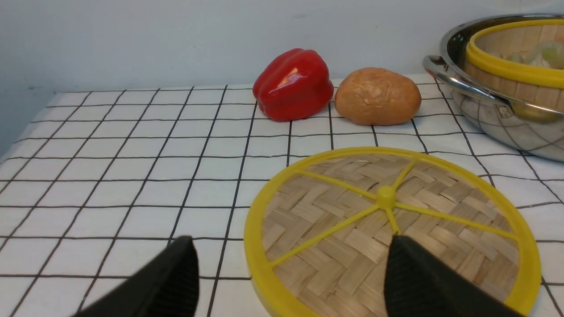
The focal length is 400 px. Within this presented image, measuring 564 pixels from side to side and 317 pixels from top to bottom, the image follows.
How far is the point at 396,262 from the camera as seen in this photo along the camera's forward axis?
108 millimetres

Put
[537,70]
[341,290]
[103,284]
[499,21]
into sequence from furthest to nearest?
[499,21]
[537,70]
[103,284]
[341,290]

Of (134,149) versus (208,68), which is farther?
(208,68)

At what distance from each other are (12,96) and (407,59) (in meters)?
0.521

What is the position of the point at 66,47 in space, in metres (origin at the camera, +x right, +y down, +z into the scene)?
(-0.266, -0.137, 0.503)

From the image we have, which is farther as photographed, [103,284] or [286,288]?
[103,284]

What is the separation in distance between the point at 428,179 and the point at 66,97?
0.442 m

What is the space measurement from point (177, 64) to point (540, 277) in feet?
1.450

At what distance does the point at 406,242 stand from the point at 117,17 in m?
0.476

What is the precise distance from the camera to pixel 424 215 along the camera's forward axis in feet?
0.904

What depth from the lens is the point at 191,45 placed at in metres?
0.501

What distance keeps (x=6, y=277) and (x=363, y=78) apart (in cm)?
33.9

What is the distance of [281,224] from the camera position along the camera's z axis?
11.28 inches

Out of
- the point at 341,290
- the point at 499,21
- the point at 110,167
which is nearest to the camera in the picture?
the point at 341,290

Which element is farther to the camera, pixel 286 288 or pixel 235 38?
pixel 235 38

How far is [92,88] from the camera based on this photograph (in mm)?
535

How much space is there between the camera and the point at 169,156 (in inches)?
15.63

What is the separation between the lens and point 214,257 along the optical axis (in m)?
0.294

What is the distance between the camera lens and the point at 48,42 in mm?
499

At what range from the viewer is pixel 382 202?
0.279 m

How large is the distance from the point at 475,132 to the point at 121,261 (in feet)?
1.093

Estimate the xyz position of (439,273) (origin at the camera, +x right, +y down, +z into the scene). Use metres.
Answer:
(0.036, 0.026, 0.092)

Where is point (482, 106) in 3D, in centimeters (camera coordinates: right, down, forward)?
(17.4, -4.5, 35.2)
